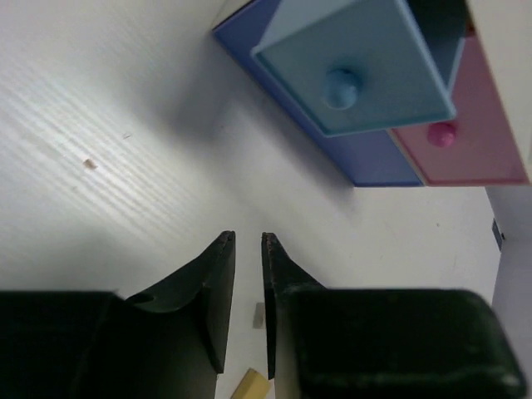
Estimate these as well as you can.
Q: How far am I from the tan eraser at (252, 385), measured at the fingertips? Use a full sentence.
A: The separation between the fingertips and the tan eraser at (252, 385) measures 175 millimeters.
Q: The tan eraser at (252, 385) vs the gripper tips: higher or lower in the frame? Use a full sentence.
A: In the frame, the tan eraser at (252, 385) appears lower than the gripper tips.
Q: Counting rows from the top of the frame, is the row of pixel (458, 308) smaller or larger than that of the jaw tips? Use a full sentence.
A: The row number is larger for pixel (458, 308).
